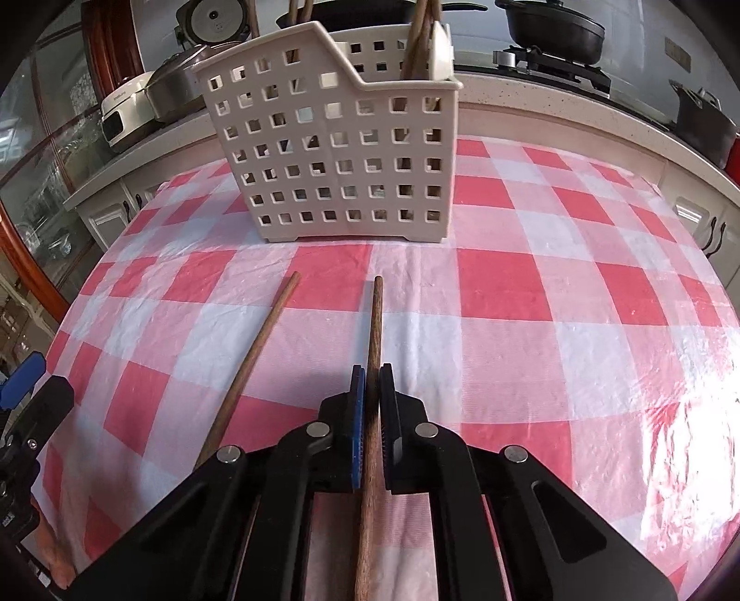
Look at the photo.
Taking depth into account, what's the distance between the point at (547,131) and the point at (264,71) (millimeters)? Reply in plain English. Straight-line distance, the point at (547,131) to the point at (264,71): 368 mm.
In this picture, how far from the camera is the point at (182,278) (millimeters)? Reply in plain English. The distance between the lens and the point at (182,278) is 201 mm.
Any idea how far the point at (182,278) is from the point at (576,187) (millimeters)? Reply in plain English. The Euclidean distance from the point at (182,278) to the point at (576,187) measures 397 mm.
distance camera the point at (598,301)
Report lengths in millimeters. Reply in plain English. The depth of the point at (598,301) is 142 mm.
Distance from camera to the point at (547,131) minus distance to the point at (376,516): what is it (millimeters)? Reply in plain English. Along the viewing axis, the point at (547,131) lies beyond the point at (376,516) by 192 mm.
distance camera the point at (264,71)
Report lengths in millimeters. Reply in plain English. The z-distance from the camera to the point at (264,71) is 104 mm.
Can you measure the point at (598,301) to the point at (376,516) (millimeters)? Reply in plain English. The 3D distance between the point at (598,301) and the point at (376,516) comes to 177 mm.
